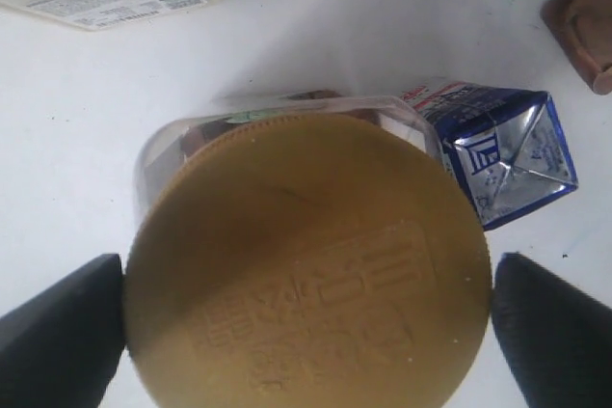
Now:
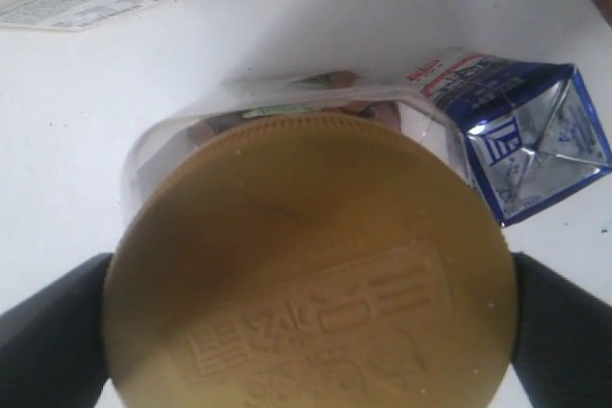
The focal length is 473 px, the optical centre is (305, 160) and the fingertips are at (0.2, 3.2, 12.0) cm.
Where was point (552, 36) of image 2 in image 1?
[525, 73]
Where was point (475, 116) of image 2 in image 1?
[461, 129]
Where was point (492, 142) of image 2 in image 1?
[474, 153]
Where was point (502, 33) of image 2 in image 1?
[481, 68]
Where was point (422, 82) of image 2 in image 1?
[410, 103]
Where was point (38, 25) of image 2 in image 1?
[64, 18]
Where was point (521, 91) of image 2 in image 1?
[502, 110]
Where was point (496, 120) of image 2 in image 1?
[479, 134]
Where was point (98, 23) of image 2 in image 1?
[114, 25]
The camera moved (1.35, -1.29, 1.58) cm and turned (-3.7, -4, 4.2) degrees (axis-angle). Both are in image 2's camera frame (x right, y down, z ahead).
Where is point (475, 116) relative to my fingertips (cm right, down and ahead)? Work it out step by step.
Same point in image 1: (461, 129)
Lens distortion: small
Without the rotation = (461, 129) rotated by (3.7, 4, -4.2) degrees = (496, 84)
Shift in y = 84 − 116 = -32 px
Pixels from centre = 84 − 160 = -76 px
Depth = (focal length × move down − pixels from centre × move ahead) / shift = (473 × (-1.29) − (-76) × 1.58) / (-32) = (-610.17 − (-120.08)) / (-32) = -490.09 / (-32) = 15.3 cm
Right of the camera = (x − centre x) × depth / focal length = (475 − 305) × 15.3 / 473 = 5.5 cm
Down from the camera = (y − centre y) × depth / focal length = (116 − 160) × 15.3 / 473 = -1.4 cm
Offset = (right, down, depth) − fingertips = (5.5, -1.4, 15.3) − (0.2, 3.2, 12.0) = (5.3, -4.6, 3.3) cm
Between the fingers? no
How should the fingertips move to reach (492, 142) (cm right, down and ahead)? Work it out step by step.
Same point in image 1: (474, 153)
Lens distortion: small
Without the rotation = (474, 153) rotated by (3.7, 4, -4.2) degrees = (511, 108)
Shift in y = 108 − 142 = -34 px
Pixels from centre = 108 − 160 = -52 px
Depth = (focal length × move down − pixels from centre × move ahead) / shift = (473 × (-1.29) − (-52) × 1.58) / (-34) = (-610.17 − (-82.16)) / (-34) = -528.01 / (-34) = 15.5 cm
Right of the camera = (x − centre x) × depth / focal length = (492 − 305) × 15.5 / 473 = 6.1 cm
Down from the camera = (y − centre y) × depth / focal length = (142 − 160) × 15.5 / 473 = -0.6 cm
Offset = (right, down, depth) − fingertips = (6.1, -0.6, 15.5) − (0.2, 3.2, 12.0) = (5.9, -3.8, 3.5) cm
Between the fingers? no
